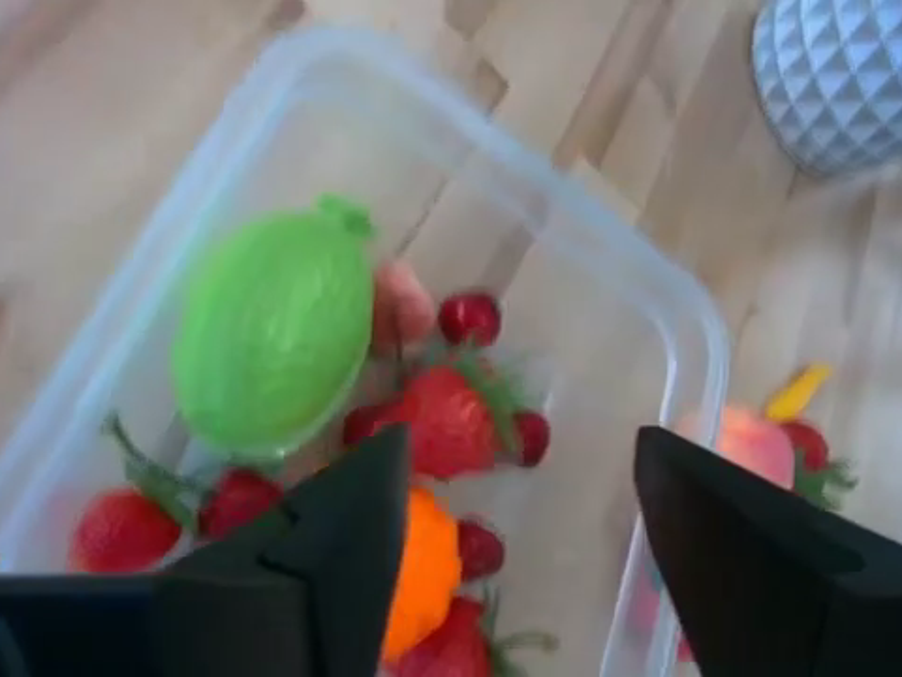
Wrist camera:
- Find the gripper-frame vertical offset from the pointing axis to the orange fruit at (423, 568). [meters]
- 0.061 m down
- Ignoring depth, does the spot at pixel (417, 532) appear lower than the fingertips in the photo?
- yes
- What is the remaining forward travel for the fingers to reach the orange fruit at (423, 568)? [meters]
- approx. 0.042 m
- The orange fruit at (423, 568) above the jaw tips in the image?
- no
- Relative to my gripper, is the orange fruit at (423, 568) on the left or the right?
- left
